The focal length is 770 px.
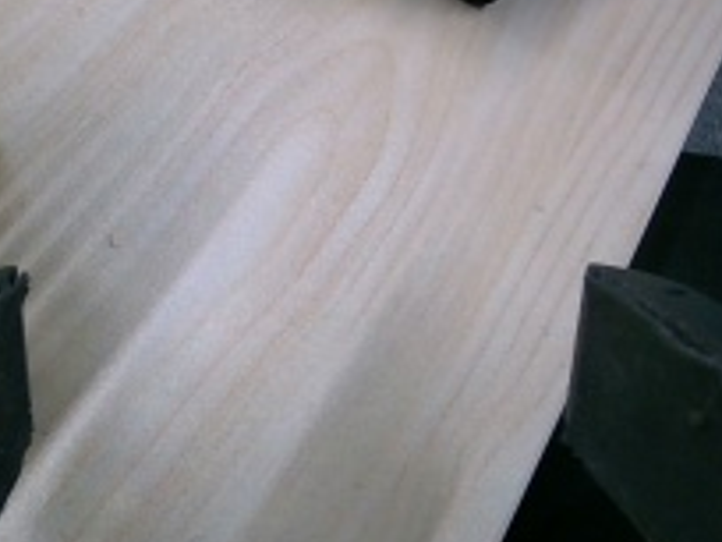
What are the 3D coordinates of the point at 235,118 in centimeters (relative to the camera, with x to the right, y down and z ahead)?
(-2.5, -3.0, 14.8)

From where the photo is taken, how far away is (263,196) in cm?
14.1

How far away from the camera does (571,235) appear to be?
15.1 cm

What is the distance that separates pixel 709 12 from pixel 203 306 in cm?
13.5

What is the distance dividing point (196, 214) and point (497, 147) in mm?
61

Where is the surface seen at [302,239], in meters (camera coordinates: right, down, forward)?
(-0.011, -0.006, 0.139)

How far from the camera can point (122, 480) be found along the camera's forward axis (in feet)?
0.373

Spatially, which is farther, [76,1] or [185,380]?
[76,1]

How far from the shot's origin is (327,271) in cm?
13.7

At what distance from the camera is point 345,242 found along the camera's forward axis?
140 millimetres

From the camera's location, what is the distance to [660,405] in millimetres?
83

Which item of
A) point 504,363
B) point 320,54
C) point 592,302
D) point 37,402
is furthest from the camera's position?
point 320,54

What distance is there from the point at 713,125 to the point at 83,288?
3.617 feet

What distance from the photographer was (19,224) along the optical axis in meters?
0.128

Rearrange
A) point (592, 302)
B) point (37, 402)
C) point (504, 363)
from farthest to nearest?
point (504, 363) → point (37, 402) → point (592, 302)

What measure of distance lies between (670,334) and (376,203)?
7.2 cm

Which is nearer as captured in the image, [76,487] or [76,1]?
[76,487]

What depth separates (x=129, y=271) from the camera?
5.08 inches

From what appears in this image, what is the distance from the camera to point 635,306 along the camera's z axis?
0.287ft

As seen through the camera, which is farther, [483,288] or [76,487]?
[483,288]

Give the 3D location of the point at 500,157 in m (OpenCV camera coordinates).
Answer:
(0.026, -0.022, 0.156)

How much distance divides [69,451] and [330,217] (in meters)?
0.061

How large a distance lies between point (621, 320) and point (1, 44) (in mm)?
126
